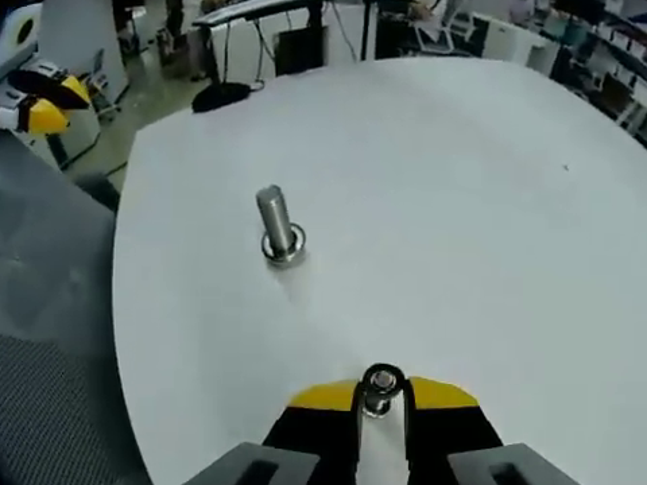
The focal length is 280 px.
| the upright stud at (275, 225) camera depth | 20.0 cm |
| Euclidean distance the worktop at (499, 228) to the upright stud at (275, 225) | 20.5 cm |
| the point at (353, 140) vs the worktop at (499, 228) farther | the point at (353, 140) |
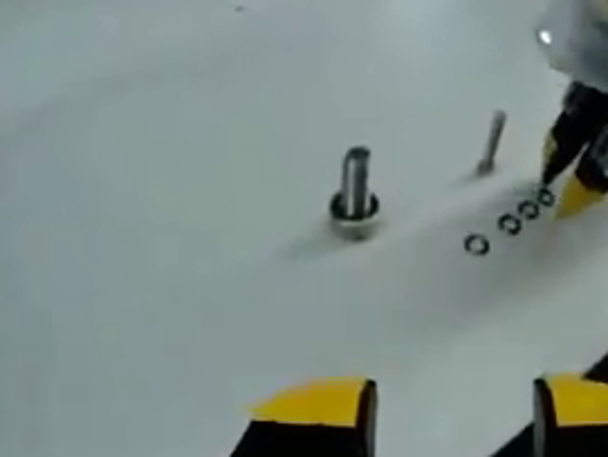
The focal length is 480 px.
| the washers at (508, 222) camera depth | 34.2 cm |
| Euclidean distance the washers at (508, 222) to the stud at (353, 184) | 12.9 cm |
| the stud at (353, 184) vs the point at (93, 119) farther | the point at (93, 119) |
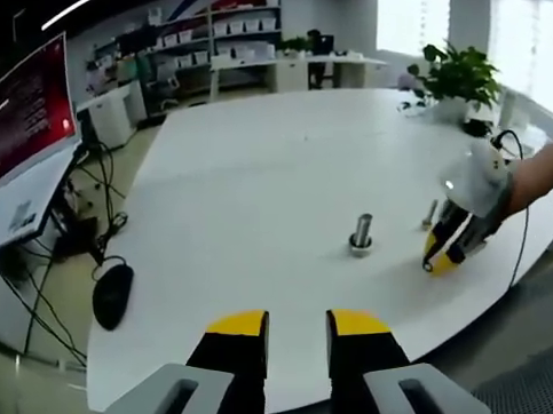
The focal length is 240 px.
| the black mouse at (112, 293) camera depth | 28.4 cm |
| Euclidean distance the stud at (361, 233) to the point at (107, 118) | 348.9 cm |
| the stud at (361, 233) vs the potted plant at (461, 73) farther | the potted plant |
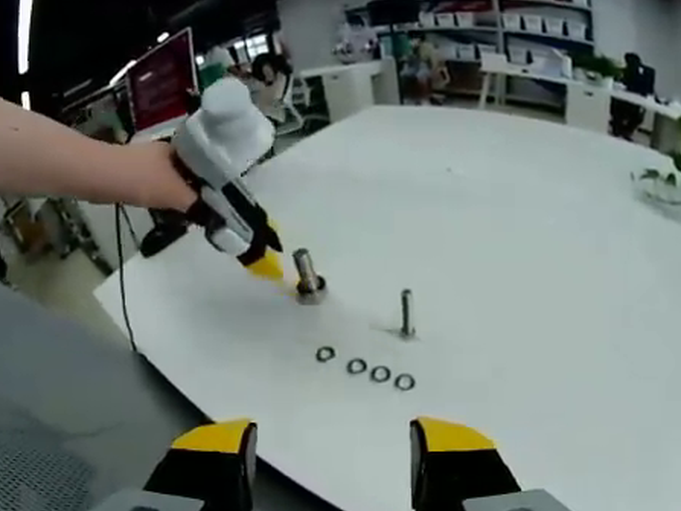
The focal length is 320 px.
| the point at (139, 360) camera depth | 34.8 cm |
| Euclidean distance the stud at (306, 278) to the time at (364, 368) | 12.2 cm |
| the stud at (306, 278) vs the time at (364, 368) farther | the stud |
